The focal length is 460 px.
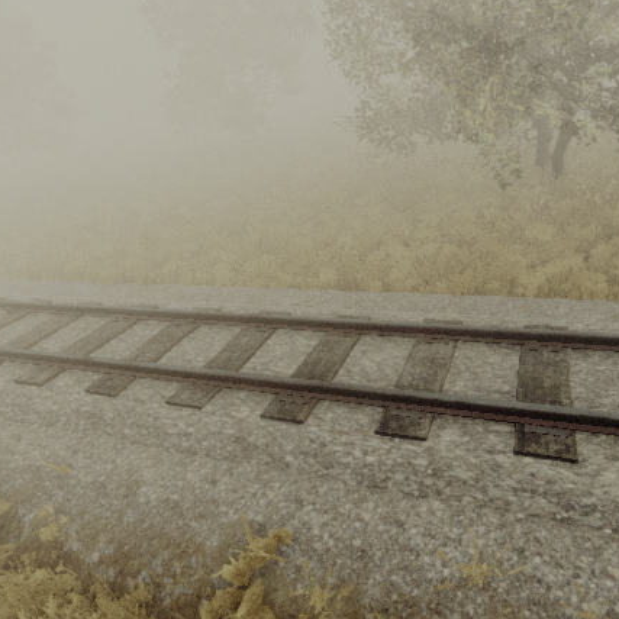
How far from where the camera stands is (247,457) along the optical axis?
5054 millimetres

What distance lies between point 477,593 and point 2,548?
4753mm

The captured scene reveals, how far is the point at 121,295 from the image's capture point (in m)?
10.4

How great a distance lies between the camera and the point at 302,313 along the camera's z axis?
25.4ft

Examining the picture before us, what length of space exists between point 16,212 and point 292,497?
23.3 m

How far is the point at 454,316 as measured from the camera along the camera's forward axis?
269 inches

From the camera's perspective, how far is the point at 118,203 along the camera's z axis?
21.8 m

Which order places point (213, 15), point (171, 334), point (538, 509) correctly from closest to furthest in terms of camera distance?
point (538, 509)
point (171, 334)
point (213, 15)

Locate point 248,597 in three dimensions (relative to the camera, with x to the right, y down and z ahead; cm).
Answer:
(-47, 230, 366)

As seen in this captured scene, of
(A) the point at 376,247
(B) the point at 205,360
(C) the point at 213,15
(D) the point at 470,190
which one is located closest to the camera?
(B) the point at 205,360

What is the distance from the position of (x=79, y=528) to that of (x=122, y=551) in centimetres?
62

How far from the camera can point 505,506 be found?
3.86 metres

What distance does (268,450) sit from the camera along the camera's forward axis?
16.5 feet

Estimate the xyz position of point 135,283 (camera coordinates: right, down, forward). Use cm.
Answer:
(-393, -57, 1117)

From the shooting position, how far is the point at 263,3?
1227 inches

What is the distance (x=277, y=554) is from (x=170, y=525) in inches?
46.2

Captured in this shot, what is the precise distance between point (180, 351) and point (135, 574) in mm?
3447

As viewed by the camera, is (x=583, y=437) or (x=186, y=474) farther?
(x=186, y=474)

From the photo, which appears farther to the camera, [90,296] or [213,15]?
[213,15]

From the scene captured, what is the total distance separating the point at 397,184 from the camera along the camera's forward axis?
16556 millimetres

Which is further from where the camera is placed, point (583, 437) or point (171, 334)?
point (171, 334)

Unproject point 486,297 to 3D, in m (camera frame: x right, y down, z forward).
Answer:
(2.97, -0.19, 7.50)

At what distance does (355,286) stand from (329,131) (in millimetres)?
27859
